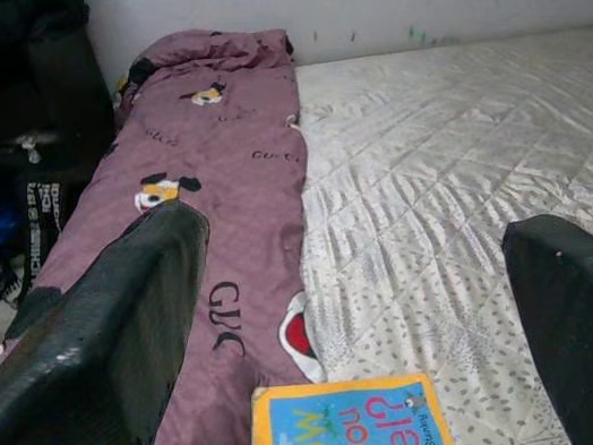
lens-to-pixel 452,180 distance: 79cm
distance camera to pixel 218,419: 43cm
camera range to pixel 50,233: 119cm
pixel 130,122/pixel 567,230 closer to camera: Pixel 567,230
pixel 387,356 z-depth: 52cm
